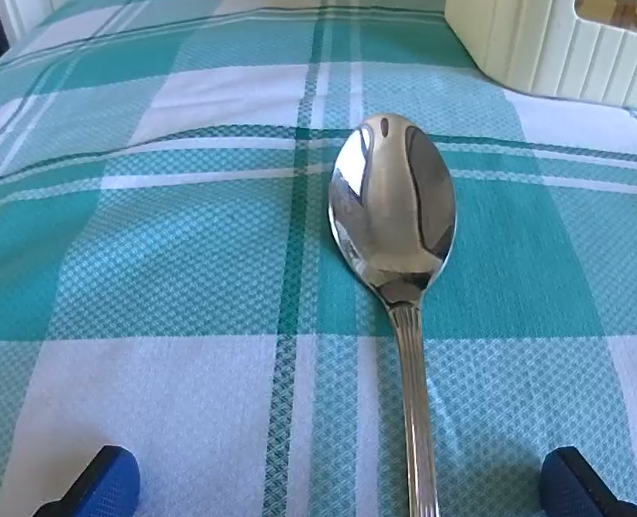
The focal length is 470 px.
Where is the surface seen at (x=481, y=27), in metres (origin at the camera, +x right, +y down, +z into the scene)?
(0.085, -0.126, 0.223)

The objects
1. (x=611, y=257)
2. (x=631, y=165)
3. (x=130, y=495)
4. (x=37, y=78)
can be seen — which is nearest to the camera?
(x=130, y=495)

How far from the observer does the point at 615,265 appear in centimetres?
14.3

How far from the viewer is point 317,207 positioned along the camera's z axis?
163 mm

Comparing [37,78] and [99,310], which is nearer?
[99,310]

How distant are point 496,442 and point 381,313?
0.048 meters

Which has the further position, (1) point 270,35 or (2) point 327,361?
(1) point 270,35

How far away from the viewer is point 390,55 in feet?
0.800

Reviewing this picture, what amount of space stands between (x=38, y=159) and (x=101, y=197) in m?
0.060

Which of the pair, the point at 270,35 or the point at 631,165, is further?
the point at 270,35

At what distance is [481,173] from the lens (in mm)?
175

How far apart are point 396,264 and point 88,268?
0.102 metres

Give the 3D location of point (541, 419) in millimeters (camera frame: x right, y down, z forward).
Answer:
(58, 41, 109)

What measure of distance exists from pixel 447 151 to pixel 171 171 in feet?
0.360

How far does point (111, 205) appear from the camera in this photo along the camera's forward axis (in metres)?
0.170

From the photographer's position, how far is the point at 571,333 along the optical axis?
0.415ft

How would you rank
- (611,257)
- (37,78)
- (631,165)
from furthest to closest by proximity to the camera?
(37,78), (631,165), (611,257)

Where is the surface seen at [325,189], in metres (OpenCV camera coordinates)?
(0.002, -0.025, 0.169)

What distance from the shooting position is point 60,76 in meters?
0.262

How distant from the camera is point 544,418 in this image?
0.109 meters

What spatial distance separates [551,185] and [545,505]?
0.125 metres

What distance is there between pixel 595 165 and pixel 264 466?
18.0 centimetres

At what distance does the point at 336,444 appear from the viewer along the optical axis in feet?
0.355
